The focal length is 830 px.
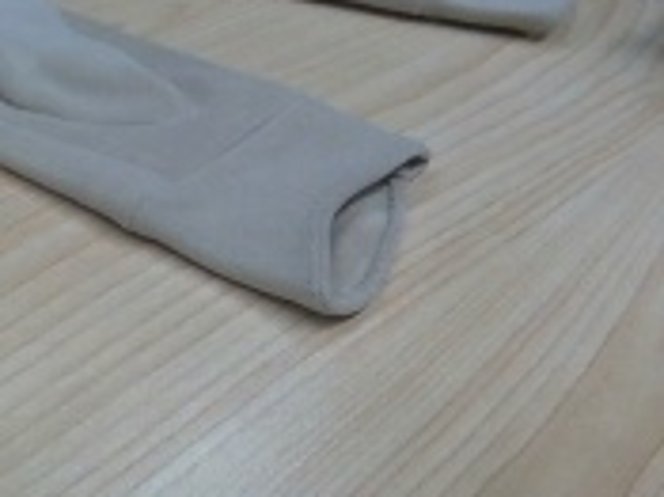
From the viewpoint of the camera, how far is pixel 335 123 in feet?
0.89

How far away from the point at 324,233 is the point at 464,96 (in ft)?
0.35

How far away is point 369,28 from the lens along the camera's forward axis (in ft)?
1.12

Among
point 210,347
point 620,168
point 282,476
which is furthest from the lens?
point 620,168

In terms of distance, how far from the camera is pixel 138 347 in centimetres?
17.8

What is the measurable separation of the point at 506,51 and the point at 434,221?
0.432 ft

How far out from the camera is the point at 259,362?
181 millimetres

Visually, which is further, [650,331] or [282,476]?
[650,331]

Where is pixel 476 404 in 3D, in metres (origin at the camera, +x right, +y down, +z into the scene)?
(0.030, 0.033, 0.181)

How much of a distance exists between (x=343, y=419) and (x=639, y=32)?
26.9 cm

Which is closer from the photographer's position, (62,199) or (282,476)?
(282,476)

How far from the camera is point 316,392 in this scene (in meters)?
0.18

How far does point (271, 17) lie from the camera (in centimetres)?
34.1

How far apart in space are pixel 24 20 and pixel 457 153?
15.4cm

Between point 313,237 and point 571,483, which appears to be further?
point 313,237

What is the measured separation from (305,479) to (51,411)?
0.05m

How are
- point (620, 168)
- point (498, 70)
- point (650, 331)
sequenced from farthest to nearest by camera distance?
point (498, 70), point (620, 168), point (650, 331)

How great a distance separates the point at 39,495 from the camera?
0.14 meters

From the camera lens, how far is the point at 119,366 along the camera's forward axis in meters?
0.17

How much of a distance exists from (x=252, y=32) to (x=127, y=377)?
7.52 inches

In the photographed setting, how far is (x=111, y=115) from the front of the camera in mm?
258

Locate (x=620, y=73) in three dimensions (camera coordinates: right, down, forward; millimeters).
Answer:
(107, -66, 333)

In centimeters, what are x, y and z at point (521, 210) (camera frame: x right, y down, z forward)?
(5.3, -1.1, 24.7)
